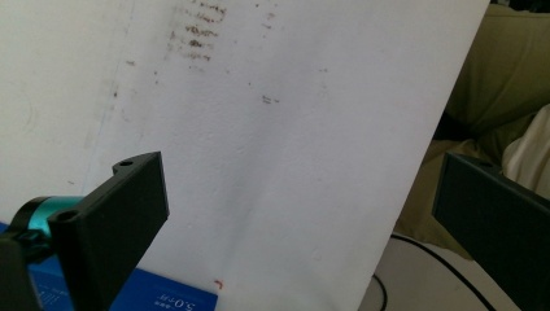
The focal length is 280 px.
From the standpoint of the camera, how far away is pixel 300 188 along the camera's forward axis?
272 mm

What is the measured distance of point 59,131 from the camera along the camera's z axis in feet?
0.840

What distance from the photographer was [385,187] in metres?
0.275

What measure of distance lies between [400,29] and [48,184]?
1.172 ft

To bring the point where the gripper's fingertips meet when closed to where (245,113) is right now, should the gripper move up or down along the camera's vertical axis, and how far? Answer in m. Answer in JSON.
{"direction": "up", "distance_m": 0.041}

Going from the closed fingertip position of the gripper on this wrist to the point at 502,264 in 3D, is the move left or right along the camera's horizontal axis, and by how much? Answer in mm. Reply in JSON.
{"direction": "right", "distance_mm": 50}

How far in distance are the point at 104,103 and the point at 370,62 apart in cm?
24.6

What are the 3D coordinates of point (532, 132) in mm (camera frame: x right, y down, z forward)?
(334, -30, 363)

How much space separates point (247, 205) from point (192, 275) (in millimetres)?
90

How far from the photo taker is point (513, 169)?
37.8cm

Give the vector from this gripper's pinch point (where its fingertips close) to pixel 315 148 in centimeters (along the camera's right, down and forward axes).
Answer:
(2.9, -0.9, 15.6)

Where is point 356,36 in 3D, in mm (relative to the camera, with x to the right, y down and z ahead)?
(74, -109, 256)

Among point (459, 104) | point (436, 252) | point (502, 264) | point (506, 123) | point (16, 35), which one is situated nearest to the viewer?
point (502, 264)

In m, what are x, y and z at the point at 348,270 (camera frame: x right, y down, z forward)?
(0.074, 0.116, 0.284)

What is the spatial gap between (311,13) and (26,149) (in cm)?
28.9

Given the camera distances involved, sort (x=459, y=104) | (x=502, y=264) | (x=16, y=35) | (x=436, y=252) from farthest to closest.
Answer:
1. (x=436, y=252)
2. (x=459, y=104)
3. (x=16, y=35)
4. (x=502, y=264)

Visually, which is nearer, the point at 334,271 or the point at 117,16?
the point at 117,16

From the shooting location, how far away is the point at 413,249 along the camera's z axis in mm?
996

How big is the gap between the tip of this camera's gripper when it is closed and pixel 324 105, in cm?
16.3

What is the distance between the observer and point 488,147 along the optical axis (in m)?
0.427

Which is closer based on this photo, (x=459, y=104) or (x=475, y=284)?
(x=459, y=104)

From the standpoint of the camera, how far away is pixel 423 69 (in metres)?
0.262

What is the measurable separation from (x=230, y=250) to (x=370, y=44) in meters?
0.237

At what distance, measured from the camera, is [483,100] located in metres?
0.411

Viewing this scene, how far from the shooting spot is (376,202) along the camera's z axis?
0.276 meters

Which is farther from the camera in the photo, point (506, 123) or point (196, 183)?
point (506, 123)

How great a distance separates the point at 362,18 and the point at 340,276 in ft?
0.819
